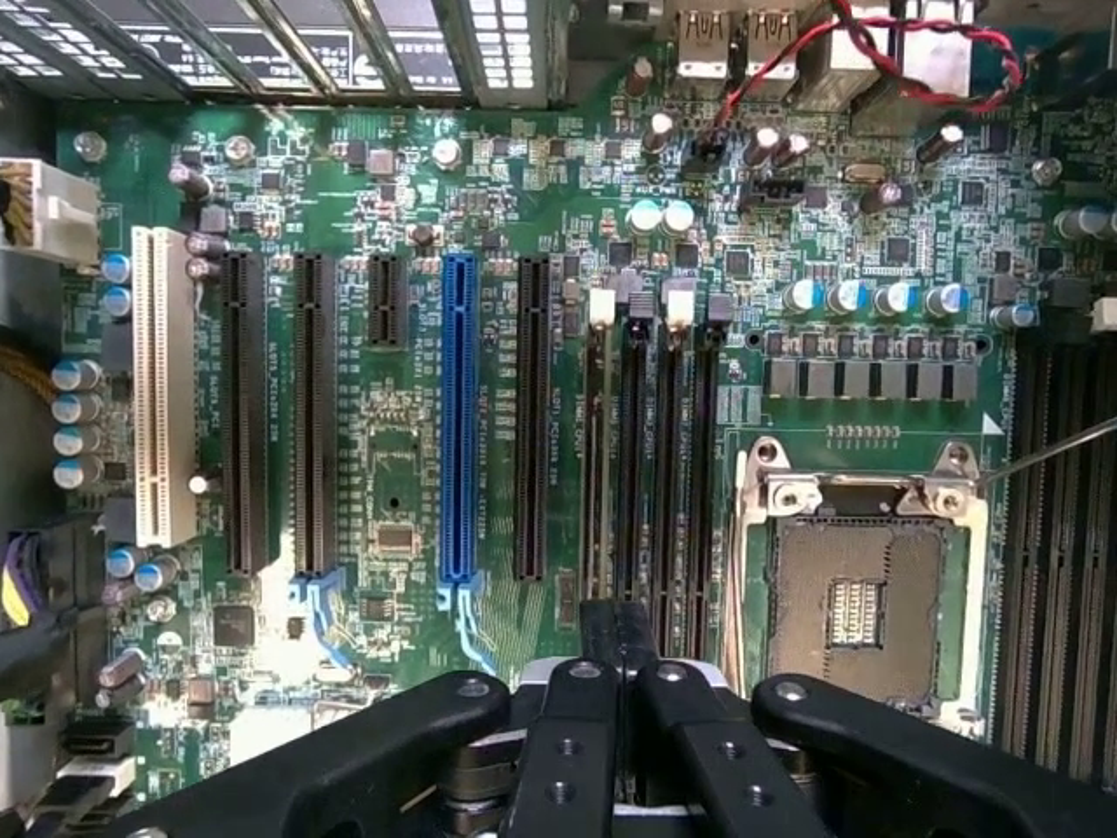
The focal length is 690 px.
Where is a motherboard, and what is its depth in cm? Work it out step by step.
Position in the image: (451, 376)
Edge pixels: (69, 453), (1010, 408)
Apparent size = √((1010 - 69)² + (453 - 408)²) = 942 px
True size ≈ 26.6 cm
Distance = focal length · true size / apparent size = 690 · 26.6 / 942 = 19.5 cm
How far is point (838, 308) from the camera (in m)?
0.191
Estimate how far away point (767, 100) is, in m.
0.190
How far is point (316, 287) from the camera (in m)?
0.185
